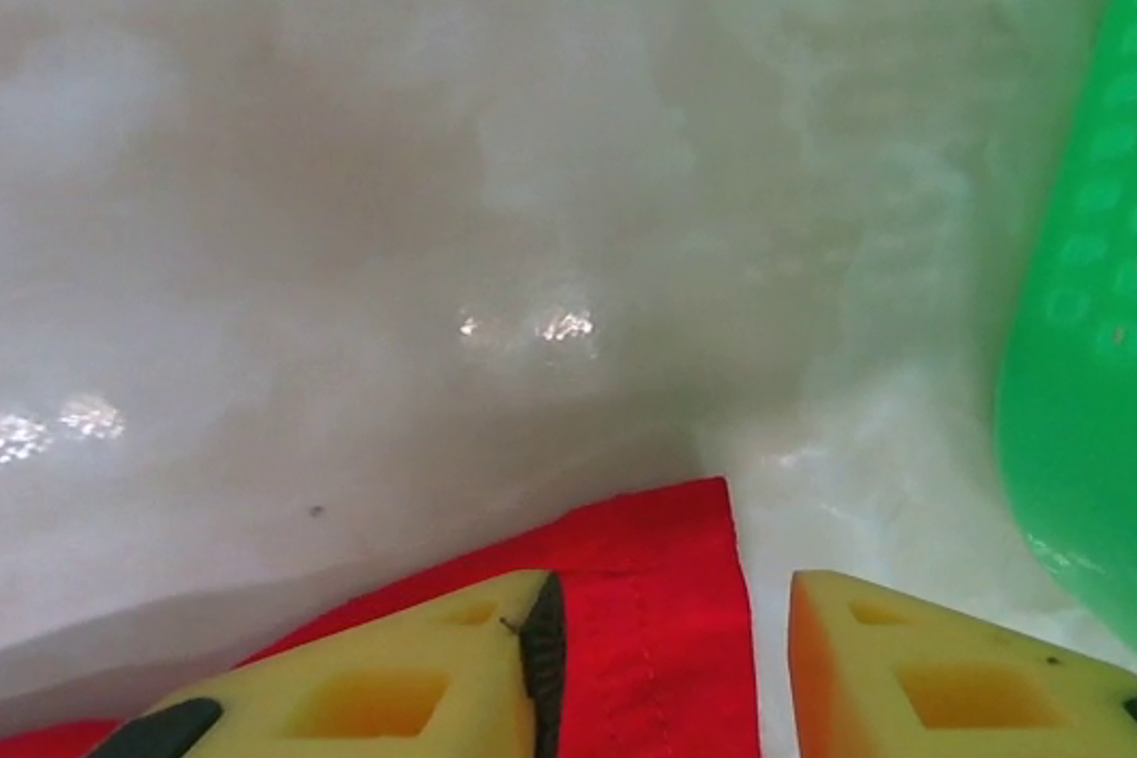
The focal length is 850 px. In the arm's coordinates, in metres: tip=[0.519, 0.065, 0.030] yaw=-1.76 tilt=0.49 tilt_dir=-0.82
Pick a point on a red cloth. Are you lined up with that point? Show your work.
Red cloth: at (658, 714)
Going straight down, the gripper lands at: (631, 553)
Gap right in the picture ~ 0.004 m
Gap up in the picture ~ -0.023 m
Picture right, in the arm's axes = (cos(yaw), sin(yaw)) = (cos(-1.76), sin(-1.76)) = (-0.188, -0.982)
Picture up, in the arm's axes = (-sin(yaw), cos(yaw)) = (0.982, -0.188)
Move = gap right * picture right + gap up * picture up = 0.004 * (-0.188, -0.982) + (-0.023) * (0.982, -0.188) = (-0.023, 0.000) m
Goal = tip + move = (0.519, 0.065) + (-0.023, 0.000) = (0.496, 0.065) m
Distance to move = sqrt((-0.023)**2 + 0.000**2) = 0.023 m
Lined up (within 0.02 m)? 0.023 >= 0.02, so no
